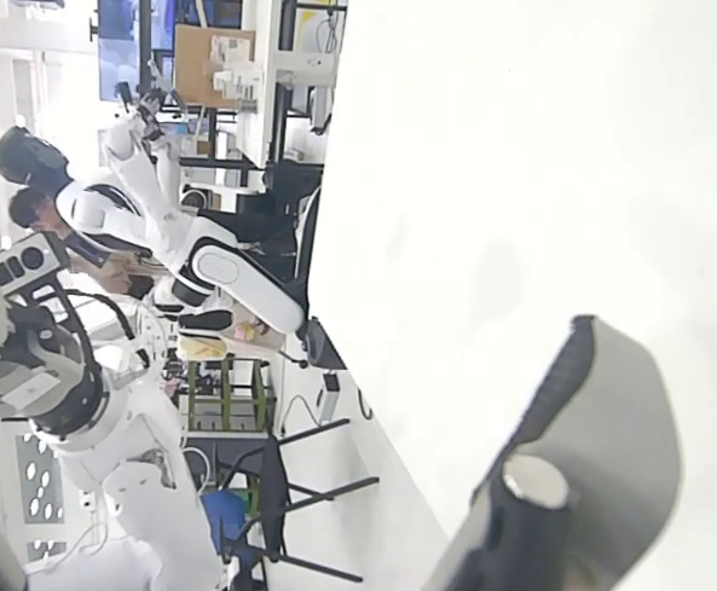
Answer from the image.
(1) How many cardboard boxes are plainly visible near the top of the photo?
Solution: One cardboard box is plainly visible.
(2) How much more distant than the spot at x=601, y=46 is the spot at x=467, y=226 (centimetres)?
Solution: 10.7cm
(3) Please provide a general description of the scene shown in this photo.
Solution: The photo shows a brightly lit workspace, turned on its side, with a large plain white surface filling much of the view and part of a grey and black gripper in the foreground. Beyond the surface are a white and black humanoid robot, other white robotic equipment and a person with dark hair. Shelving, a cardboard box and various other items are visible in the background.
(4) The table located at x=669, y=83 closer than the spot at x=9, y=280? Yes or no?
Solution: yes
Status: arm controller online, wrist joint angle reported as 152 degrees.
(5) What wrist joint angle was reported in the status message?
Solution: 152 degrees
